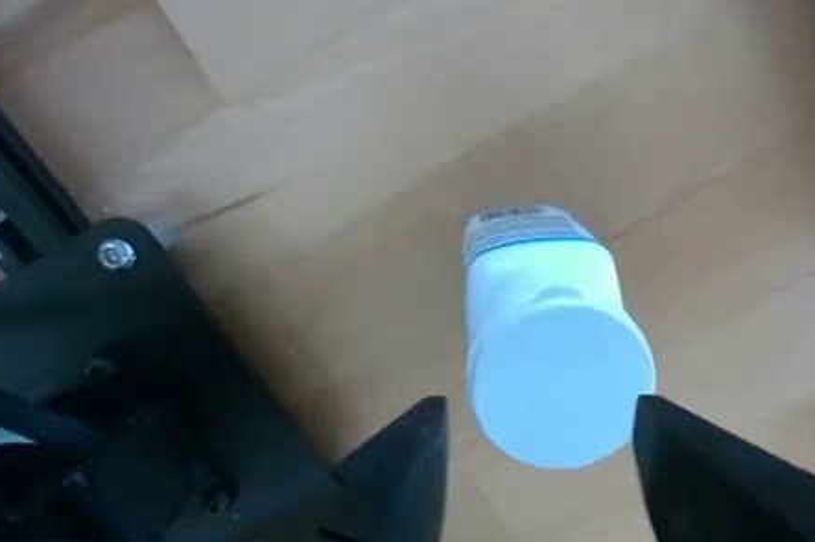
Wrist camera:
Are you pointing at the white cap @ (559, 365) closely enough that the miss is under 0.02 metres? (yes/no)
Yes

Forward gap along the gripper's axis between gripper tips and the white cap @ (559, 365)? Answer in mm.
16 millimetres from the fingertips.

